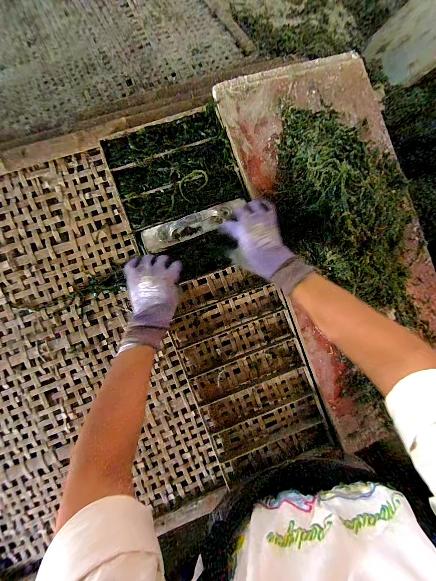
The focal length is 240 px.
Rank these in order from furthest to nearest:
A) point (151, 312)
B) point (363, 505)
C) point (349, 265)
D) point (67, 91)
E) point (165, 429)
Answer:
point (67, 91) → point (165, 429) → point (349, 265) → point (151, 312) → point (363, 505)

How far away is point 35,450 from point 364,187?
746 mm

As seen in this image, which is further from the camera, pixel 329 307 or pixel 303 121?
pixel 303 121

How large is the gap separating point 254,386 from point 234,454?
14.4cm

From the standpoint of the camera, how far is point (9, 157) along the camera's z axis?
43.8 cm

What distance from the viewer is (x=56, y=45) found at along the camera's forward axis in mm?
630

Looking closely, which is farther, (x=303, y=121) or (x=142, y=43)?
(x=142, y=43)

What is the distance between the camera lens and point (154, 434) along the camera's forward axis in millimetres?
475

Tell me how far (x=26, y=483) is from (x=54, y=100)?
83.7 cm

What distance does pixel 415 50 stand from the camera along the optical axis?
70.2 cm

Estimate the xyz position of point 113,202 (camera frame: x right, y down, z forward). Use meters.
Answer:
(-0.204, -0.171, 0.465)

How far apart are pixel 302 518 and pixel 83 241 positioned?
1.696ft

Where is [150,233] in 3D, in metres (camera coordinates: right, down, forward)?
(-0.124, -0.105, 0.440)

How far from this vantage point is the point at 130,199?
0.442m

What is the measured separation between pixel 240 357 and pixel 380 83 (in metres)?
0.936

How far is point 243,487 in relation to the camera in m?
0.478

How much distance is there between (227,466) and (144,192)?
569 mm

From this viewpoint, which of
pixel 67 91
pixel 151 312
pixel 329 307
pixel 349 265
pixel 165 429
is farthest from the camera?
pixel 67 91

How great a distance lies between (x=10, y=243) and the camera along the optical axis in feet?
1.459

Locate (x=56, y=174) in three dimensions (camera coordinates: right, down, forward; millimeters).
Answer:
(-311, -223, 458)

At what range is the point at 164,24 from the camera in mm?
609

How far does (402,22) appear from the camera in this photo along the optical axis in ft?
2.415

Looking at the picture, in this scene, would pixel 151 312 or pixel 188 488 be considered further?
pixel 188 488
